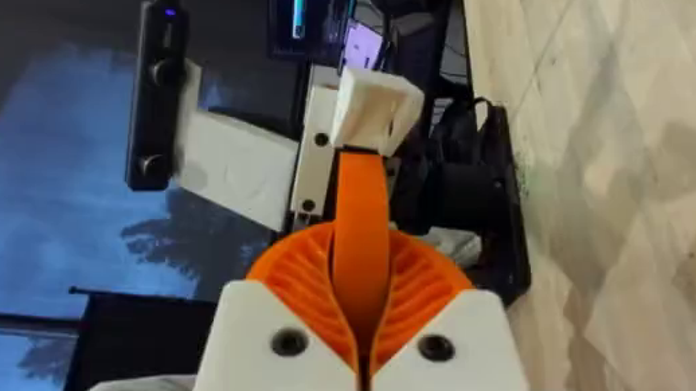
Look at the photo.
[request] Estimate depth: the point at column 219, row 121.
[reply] I'd say 30 cm.
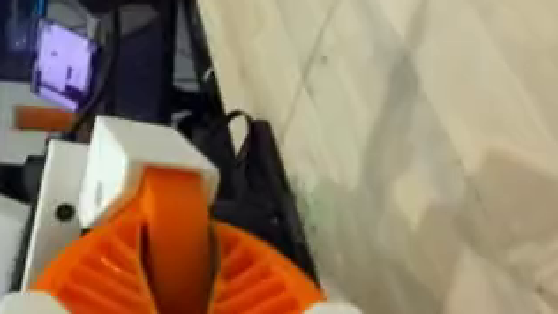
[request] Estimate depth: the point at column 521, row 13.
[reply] I'd say 28 cm.
